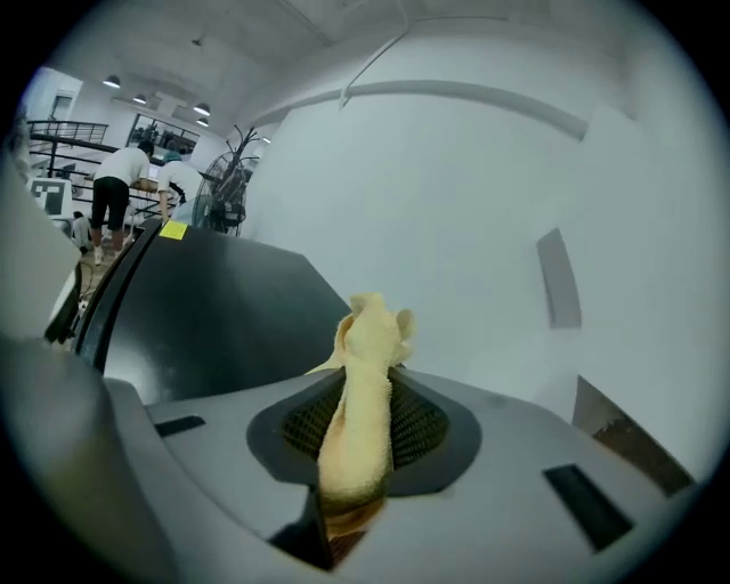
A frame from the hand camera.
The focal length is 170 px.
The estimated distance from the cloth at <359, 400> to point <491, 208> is 58.7 centimetres.
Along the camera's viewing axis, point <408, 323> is 11.5 centimetres out.
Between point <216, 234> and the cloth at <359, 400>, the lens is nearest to the cloth at <359, 400>.
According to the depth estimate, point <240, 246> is 31.6 centimetres from the camera.
